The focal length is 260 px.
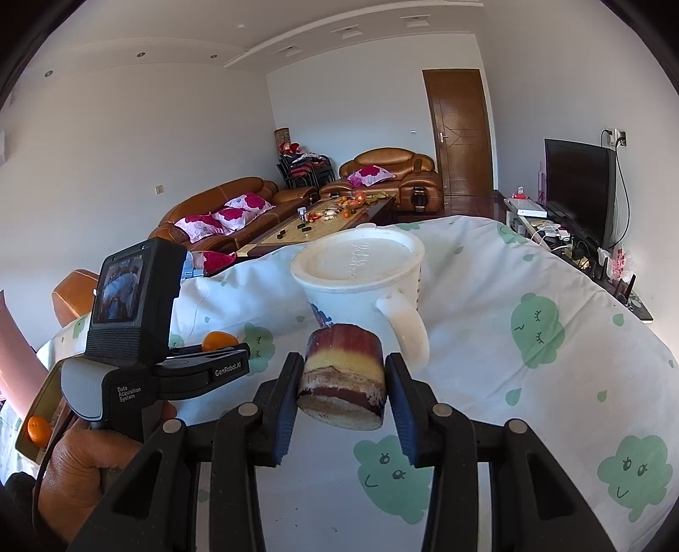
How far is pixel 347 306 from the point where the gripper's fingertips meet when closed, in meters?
0.046

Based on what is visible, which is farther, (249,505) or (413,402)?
(413,402)

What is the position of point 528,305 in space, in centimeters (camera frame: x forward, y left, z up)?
(17.9, -15.6, -1.1)

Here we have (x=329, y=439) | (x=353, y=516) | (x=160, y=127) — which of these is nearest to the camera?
(x=353, y=516)

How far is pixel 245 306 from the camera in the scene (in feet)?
0.930

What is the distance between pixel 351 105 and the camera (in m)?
3.349

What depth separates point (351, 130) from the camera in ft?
11.719

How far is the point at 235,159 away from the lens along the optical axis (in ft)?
10.390

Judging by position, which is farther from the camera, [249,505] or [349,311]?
[349,311]

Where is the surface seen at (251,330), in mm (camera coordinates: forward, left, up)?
(279, 103, -43)

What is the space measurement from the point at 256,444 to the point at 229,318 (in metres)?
0.243

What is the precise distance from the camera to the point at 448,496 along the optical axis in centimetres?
4.2

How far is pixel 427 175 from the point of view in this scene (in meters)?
2.954

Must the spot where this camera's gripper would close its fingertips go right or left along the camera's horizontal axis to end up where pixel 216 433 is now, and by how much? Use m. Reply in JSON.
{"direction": "left", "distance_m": 0.037}

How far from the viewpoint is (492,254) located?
24.4 cm

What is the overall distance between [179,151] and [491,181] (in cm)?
441.8

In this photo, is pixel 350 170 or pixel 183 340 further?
pixel 350 170

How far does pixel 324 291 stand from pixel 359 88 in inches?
172.11

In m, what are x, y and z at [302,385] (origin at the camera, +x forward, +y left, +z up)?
(0.095, 0.015, -0.036)

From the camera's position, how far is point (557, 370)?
0.429 ft

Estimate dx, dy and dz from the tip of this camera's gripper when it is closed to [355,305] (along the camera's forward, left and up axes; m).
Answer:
(0.035, -0.007, 0.028)

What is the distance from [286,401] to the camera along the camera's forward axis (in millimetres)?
83

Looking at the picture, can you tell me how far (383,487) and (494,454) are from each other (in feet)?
0.327

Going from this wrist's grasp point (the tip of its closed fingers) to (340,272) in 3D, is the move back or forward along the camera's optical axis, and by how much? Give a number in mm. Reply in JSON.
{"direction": "forward", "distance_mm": 51}

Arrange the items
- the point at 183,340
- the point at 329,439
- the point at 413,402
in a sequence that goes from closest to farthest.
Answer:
1. the point at 413,402
2. the point at 329,439
3. the point at 183,340

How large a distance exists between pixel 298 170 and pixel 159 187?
2.075 metres

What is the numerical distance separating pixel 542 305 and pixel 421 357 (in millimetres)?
121
